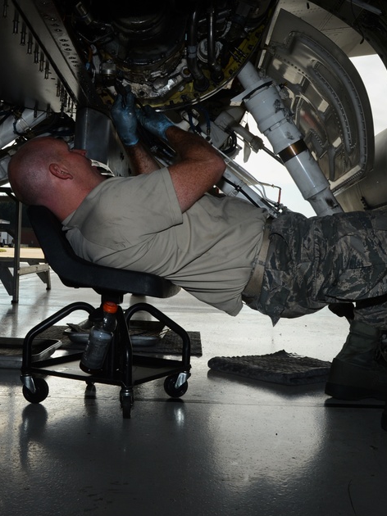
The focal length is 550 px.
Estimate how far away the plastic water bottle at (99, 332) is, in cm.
184.0
